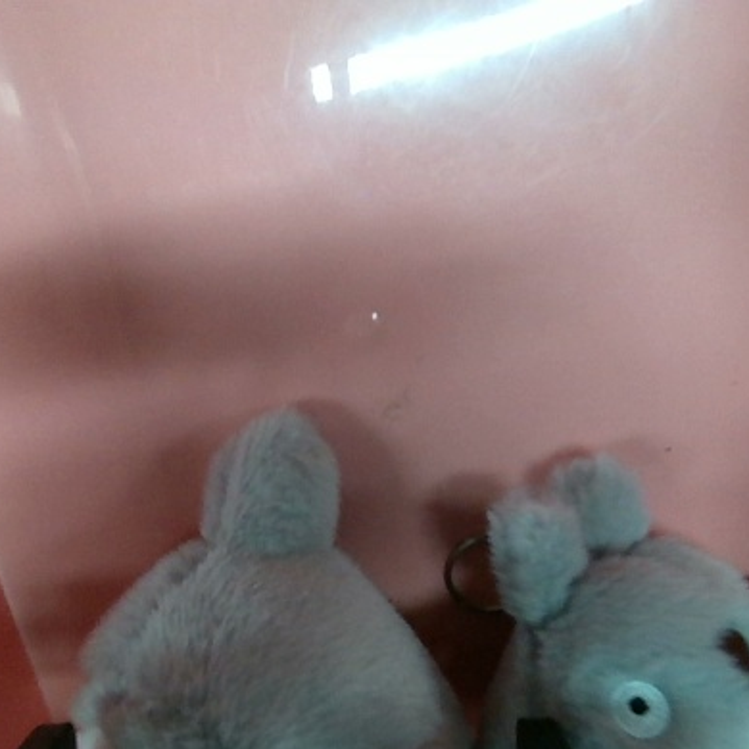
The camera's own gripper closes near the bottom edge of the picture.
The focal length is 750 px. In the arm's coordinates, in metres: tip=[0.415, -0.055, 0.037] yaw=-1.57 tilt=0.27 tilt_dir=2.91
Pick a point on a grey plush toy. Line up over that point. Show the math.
Grey plush toy: pixel (277, 713)
Spot straight below the gripper: (297, 734)
Offset right in the image ≈ 0.000 m
Offset up in the image ≈ 0.024 m
Image right, in the arm's axes = (cos(yaw), sin(yaw)) = (cos(-1.57), sin(-1.57)) = (0.001, -1.000)
Image up, in the arm's axes = (-sin(yaw), cos(yaw)) = (1.000, 0.001)
Move = offset right · image right + offset up · image up = 0.000 · (0.001, -1.000) + 0.024 · (1.000, 0.001) = (0.024, 0.000) m
New position = tip + move = (0.415, -0.055) + (0.024, 0.000) = (0.439, -0.055) m
Distance to move = √(0.024² + 0.000²) = 0.024 m
Lined up before the move (within 0.02 m)? 0.024 ≥ 0.02, so no
